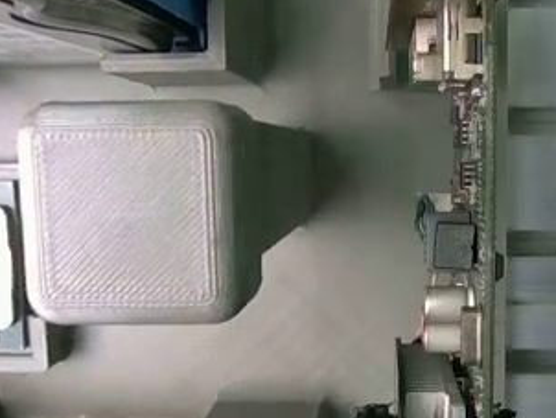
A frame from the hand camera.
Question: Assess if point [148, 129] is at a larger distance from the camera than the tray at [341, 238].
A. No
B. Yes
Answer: A

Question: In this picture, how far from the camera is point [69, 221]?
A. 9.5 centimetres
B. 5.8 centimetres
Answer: A

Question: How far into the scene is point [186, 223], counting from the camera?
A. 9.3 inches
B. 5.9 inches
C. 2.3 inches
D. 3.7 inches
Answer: D

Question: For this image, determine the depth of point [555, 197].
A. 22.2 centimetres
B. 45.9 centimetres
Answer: A

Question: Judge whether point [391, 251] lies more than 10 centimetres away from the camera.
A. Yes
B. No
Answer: A

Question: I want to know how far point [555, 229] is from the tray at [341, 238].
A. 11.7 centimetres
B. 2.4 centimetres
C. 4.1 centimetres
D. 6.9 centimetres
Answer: D

